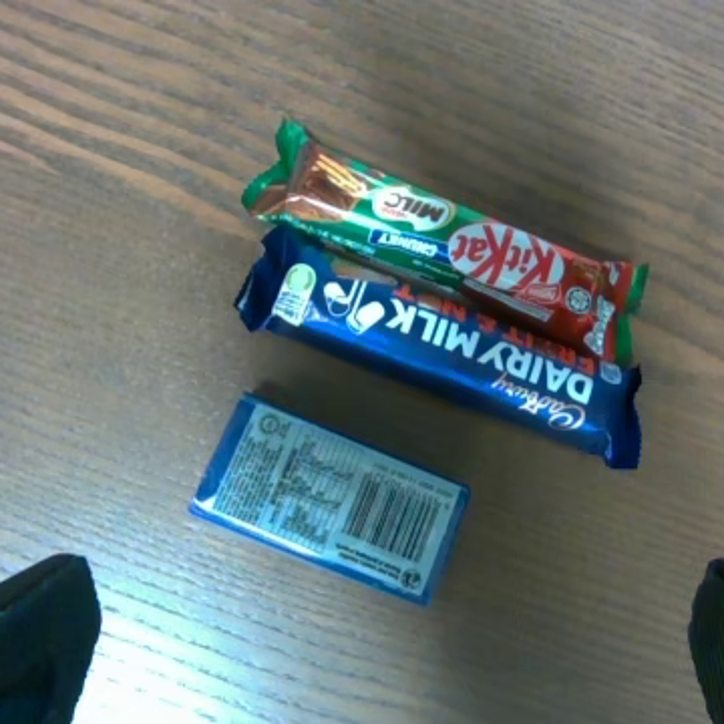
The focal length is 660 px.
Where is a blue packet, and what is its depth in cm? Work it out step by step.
Location: (300, 489)
Edges: (217, 452), (450, 551)
Span in pixels = sqrt((450 - 217)^2 + (551 - 452)^2) = 253 px
Actual span ≈ 7.6 cm
Distance from the camera = focal length * actual span / span in pixels = 660 * 7.6 / 253 = 19.8 cm
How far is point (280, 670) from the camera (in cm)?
20.5
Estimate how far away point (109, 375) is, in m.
0.213
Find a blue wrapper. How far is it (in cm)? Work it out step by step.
Location: (318, 300)
Edges: (249, 271), (637, 418)
Span in pixels = sqrt((637 - 249)^2 + (418 - 271)^2) = 415 px
Actual span ≈ 13.8 cm
Distance from the camera = focal length * actual span / span in pixels = 660 * 13.8 / 415 = 21.9 cm
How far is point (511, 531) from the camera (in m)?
0.224
